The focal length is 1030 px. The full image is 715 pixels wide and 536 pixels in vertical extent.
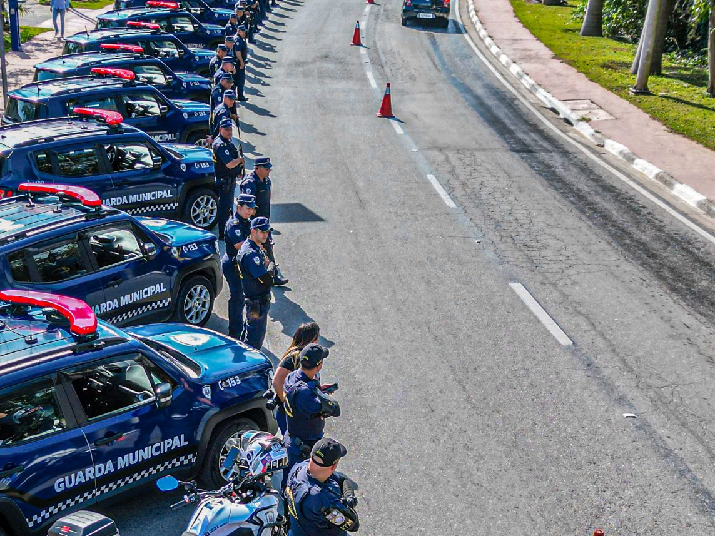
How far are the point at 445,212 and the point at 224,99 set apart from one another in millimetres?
4044

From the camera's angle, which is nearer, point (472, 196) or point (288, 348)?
point (288, 348)

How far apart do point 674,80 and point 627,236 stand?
549 inches

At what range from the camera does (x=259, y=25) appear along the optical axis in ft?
118

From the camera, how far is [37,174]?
12979 millimetres

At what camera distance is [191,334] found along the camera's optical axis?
945cm

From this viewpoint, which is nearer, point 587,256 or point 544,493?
point 544,493

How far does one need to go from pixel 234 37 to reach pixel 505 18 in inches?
699

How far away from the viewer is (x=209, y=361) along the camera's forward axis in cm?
881

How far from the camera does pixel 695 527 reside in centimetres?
898

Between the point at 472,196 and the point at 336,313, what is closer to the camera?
the point at 336,313

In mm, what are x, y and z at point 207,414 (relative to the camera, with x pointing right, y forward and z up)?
(-1250, 8424, -1218)

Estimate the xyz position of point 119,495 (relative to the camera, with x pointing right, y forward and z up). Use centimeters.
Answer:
(-190, 793, -181)

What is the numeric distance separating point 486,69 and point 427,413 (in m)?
22.7

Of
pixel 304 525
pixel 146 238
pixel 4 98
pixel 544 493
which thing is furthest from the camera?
pixel 4 98

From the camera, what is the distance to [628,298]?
46.7ft

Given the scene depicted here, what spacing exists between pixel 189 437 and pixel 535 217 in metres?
10.4

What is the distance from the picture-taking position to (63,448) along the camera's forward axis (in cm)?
749

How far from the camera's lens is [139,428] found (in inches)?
314

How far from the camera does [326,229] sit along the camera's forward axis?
16.0 m

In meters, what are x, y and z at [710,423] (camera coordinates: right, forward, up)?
(3.54, 10.91, -1.60)

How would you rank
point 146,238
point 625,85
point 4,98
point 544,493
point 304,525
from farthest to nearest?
point 625,85 → point 4,98 → point 146,238 → point 544,493 → point 304,525

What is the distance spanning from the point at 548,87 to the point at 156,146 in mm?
16430
